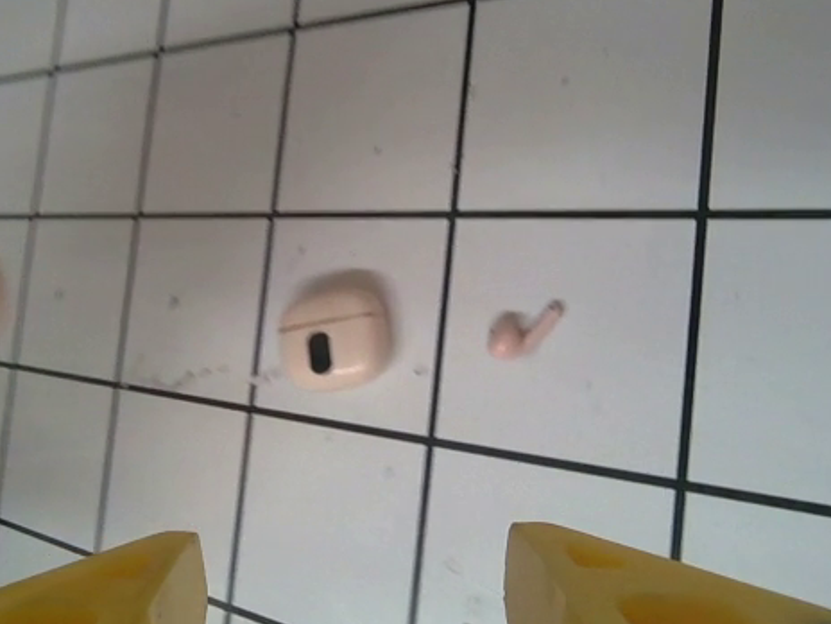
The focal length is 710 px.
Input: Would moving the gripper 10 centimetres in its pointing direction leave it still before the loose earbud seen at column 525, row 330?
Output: yes
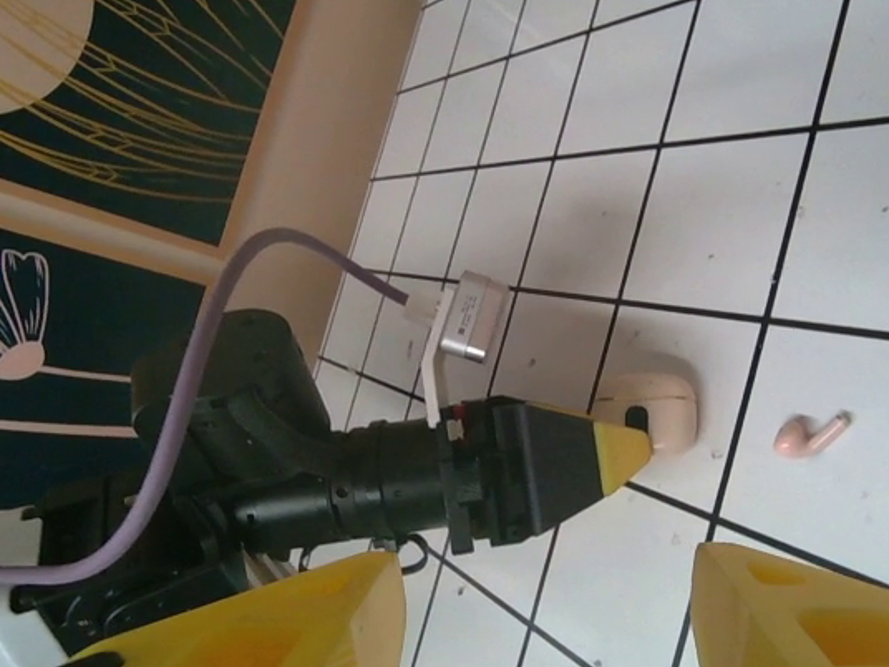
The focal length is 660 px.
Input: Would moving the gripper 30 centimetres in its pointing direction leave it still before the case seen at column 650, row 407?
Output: no
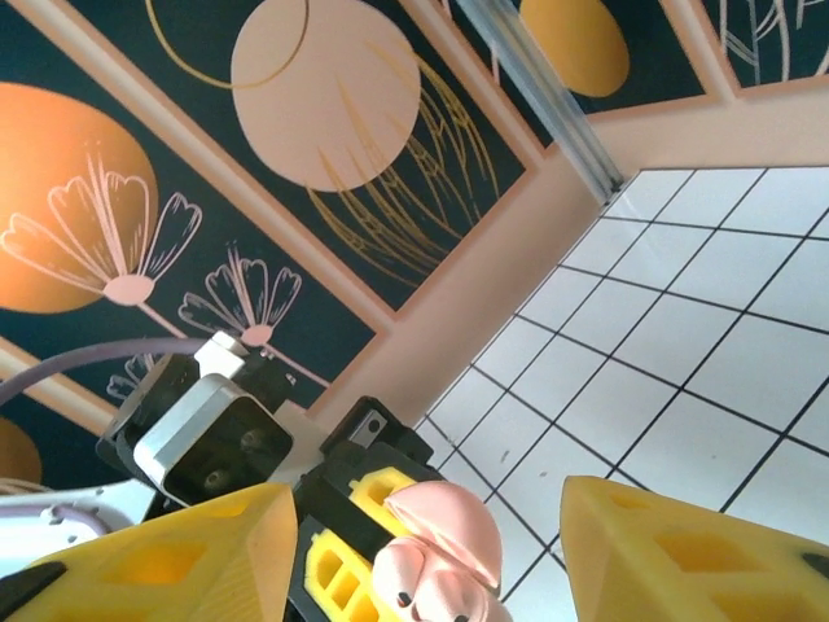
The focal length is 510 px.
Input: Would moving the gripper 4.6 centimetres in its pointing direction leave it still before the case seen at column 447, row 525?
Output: no
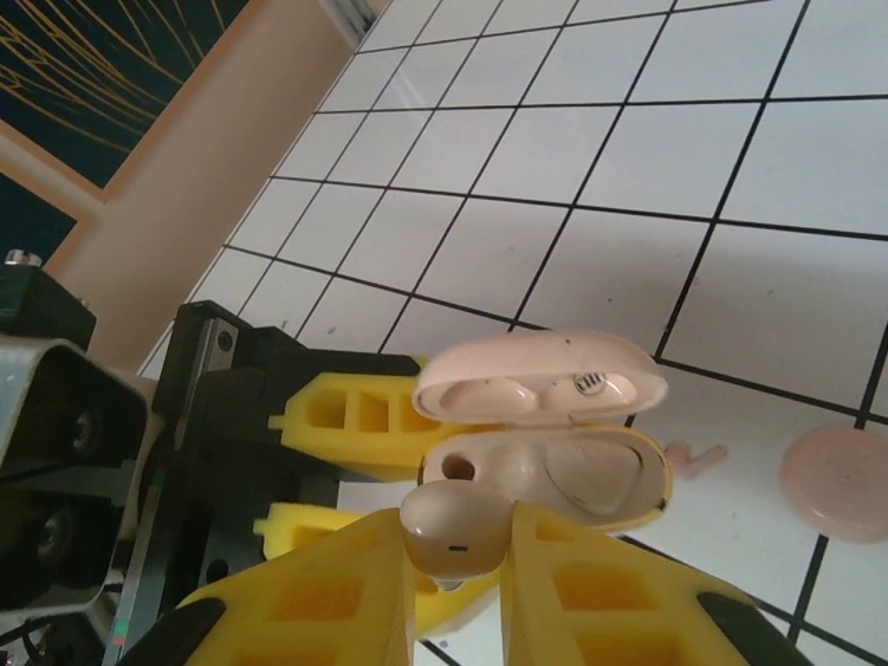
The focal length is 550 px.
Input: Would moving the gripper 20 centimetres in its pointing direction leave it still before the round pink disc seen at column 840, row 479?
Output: no
